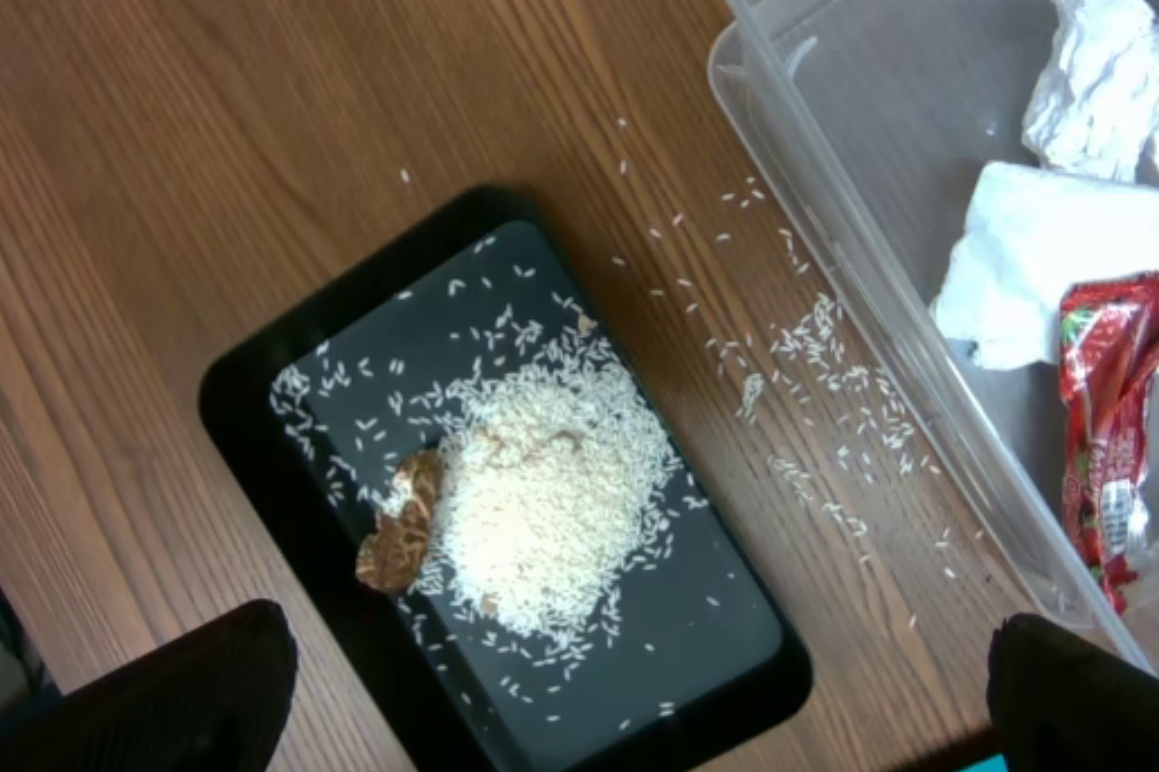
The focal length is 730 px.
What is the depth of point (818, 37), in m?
0.333
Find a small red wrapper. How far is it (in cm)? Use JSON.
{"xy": [1126, 318], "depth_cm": 29.5}
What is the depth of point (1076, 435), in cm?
30.1
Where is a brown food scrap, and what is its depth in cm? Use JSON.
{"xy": [397, 548], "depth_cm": 34.8}
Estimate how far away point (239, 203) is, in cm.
36.7
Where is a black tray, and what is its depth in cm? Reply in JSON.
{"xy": [705, 653], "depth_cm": 36.0}
